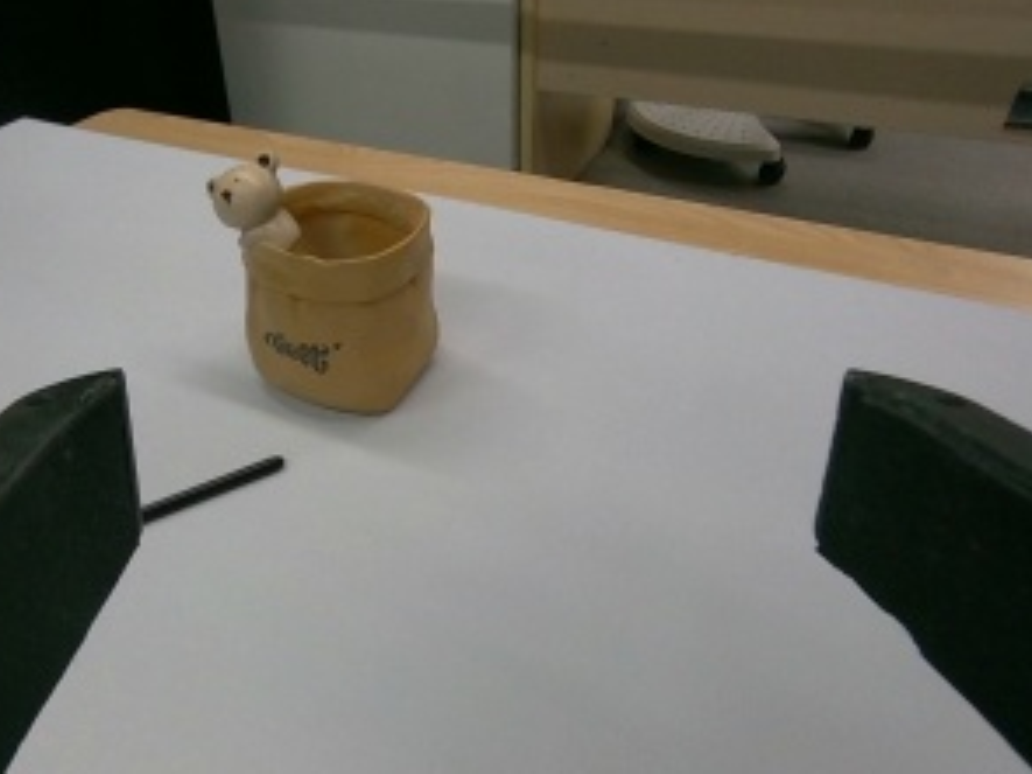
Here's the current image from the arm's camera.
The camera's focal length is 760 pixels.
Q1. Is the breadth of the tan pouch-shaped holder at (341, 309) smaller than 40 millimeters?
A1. Nope.

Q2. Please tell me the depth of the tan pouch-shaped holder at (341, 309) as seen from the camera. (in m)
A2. 0.292 meters.

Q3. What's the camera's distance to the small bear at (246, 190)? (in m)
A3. 0.285 meters.

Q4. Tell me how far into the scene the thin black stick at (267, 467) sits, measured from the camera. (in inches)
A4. 11.8 inches.

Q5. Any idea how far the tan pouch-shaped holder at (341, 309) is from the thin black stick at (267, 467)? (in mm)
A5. 69 millimeters.

